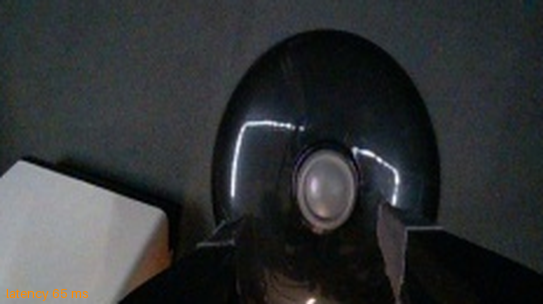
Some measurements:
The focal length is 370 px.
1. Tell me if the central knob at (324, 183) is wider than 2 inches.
No.
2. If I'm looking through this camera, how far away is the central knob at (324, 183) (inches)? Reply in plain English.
The image puts the central knob at (324, 183) at a depth of 6.3 inches.
